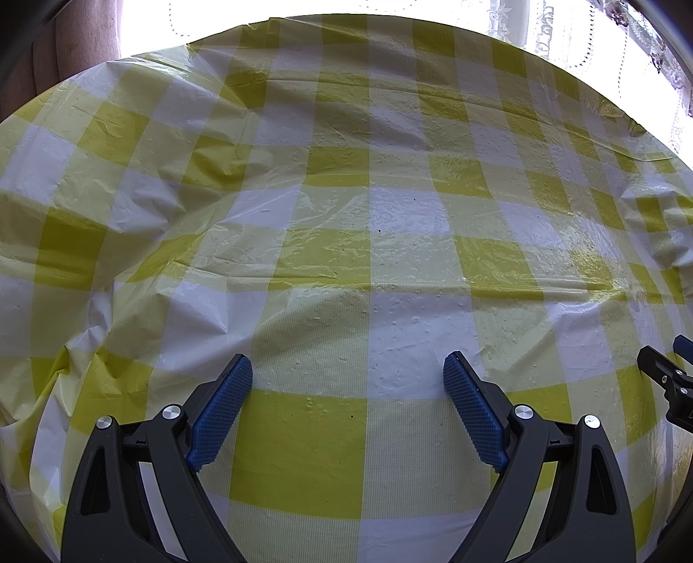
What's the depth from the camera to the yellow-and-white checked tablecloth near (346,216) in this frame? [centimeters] 18.6cm
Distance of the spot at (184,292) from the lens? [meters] 0.132m
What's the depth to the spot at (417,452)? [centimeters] 9.5cm
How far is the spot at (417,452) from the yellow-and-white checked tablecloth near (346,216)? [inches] 6.1in
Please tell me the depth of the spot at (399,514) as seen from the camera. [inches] 3.1in
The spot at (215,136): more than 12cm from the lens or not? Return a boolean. True
